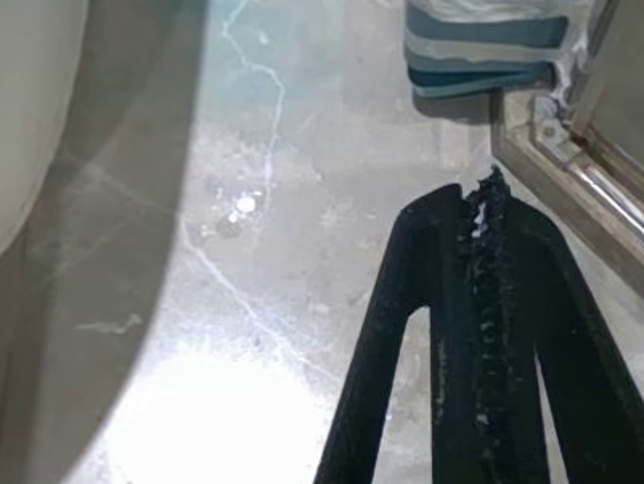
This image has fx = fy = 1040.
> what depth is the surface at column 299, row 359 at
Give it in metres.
approx. 0.690 metres
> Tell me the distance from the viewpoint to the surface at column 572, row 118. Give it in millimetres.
approx. 680 millimetres
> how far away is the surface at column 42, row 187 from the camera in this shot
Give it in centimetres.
approx. 74.0 centimetres
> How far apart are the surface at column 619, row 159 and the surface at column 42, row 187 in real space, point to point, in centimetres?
approx. 39.5 centimetres
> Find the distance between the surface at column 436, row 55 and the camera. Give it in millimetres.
approx. 678 millimetres
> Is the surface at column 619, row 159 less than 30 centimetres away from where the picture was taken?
nope
